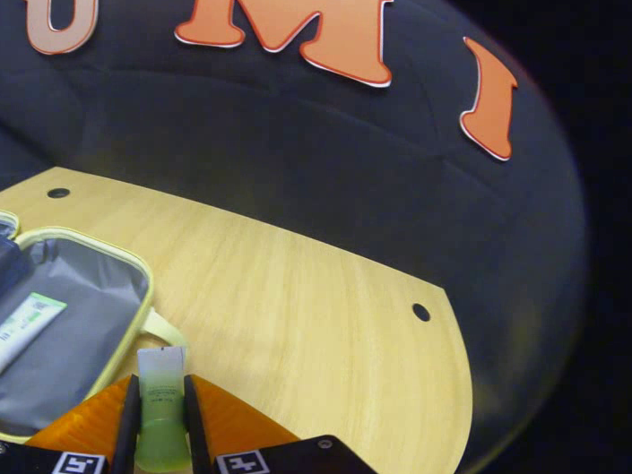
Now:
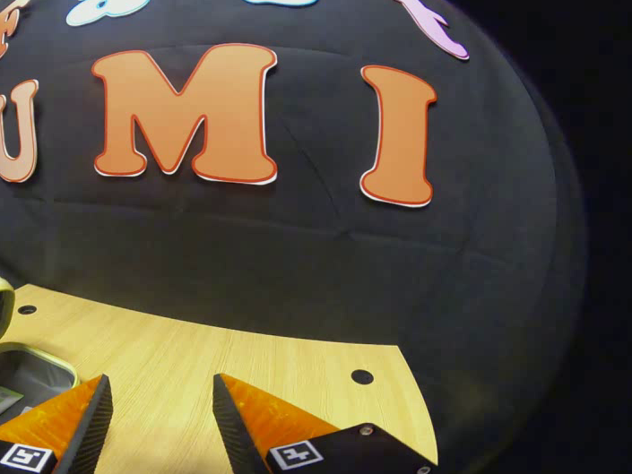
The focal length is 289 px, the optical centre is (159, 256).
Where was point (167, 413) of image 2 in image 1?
[249, 324]
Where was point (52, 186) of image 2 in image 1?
[109, 56]
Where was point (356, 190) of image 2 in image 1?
[456, 123]
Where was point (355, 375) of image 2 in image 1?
[415, 309]
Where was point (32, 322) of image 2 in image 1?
[66, 207]
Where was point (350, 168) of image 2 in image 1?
[454, 103]
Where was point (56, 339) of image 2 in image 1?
[99, 226]
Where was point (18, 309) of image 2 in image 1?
[47, 193]
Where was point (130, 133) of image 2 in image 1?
[227, 9]
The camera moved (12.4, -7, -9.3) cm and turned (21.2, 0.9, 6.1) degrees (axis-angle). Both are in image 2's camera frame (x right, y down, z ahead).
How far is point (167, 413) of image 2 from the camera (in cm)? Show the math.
In image 1: (249, 324)
Lens distortion: too large to triangulate
Depth by eye ≈ 41.2 cm
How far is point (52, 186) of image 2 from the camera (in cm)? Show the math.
In image 1: (109, 56)
Lens distortion: too large to triangulate
Depth by eye ≈ 68.3 cm
